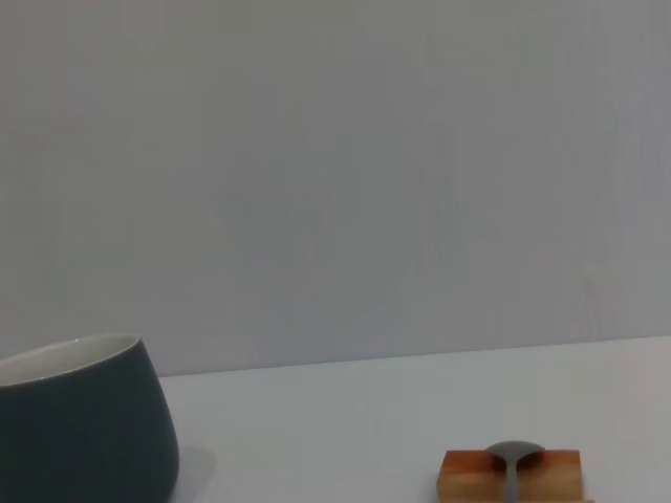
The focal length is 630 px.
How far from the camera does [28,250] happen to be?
55.4cm

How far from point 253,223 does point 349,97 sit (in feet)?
0.41

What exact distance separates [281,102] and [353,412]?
0.23 meters

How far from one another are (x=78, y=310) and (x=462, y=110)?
36.8 cm

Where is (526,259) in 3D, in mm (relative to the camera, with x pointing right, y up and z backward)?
(140, -5, -485)

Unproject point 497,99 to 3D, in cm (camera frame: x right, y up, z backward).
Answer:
(11.2, 11.1, -46.0)

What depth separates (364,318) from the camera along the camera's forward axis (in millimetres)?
517

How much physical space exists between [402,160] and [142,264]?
23.6 cm

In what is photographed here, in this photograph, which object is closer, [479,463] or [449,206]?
[479,463]

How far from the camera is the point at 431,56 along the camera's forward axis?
1.506 feet

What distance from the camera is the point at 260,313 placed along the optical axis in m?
0.53

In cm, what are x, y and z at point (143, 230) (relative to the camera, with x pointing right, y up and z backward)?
(-16.6, 1.9, -53.0)

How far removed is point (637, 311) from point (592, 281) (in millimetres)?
40

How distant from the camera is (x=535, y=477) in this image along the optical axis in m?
0.28

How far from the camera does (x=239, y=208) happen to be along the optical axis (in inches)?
20.09

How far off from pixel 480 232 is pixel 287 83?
0.605 ft

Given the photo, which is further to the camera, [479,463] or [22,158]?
[22,158]

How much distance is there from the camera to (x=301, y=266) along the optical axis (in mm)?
514

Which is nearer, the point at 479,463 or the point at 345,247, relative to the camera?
the point at 479,463

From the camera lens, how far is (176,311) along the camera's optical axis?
54.5cm

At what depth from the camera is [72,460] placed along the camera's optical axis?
29.3cm
